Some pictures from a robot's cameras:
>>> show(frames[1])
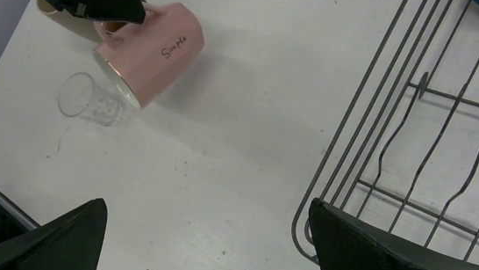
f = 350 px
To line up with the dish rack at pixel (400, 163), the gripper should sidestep right.
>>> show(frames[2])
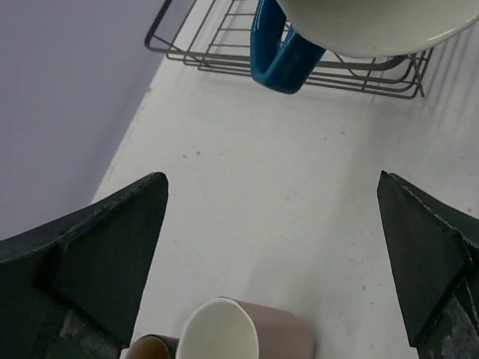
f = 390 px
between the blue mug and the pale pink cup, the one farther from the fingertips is the pale pink cup.
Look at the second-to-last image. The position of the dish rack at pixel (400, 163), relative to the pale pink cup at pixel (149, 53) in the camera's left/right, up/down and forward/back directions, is 10.0 inches right, 4.4 inches down and 0.3 inches back.
